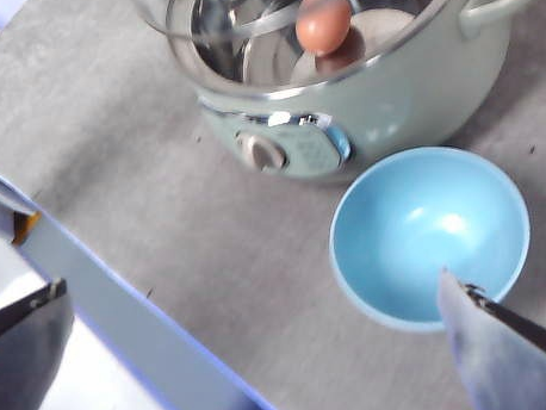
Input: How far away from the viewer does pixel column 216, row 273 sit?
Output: Looks like 460 millimetres.
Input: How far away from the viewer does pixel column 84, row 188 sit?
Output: Looks like 579 millimetres.
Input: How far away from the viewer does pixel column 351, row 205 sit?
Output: Looks like 377 millimetres.
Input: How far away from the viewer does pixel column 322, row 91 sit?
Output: Looks like 323 millimetres.
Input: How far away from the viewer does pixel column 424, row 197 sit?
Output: Looks like 386 millimetres.
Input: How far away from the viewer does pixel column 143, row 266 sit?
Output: Looks like 497 millimetres.
